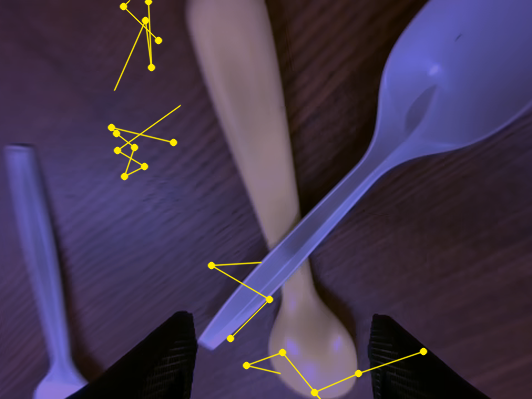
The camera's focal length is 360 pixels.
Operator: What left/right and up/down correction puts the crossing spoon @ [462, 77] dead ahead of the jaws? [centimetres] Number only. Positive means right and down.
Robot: [4.9, -6.1]
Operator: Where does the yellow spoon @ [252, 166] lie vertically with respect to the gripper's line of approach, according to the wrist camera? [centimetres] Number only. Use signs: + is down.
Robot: -3.4
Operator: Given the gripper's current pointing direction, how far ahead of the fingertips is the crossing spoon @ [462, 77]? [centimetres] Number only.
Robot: 2.9
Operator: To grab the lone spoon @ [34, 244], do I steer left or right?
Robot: left
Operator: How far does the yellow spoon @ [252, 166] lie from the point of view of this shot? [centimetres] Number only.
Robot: 11.1
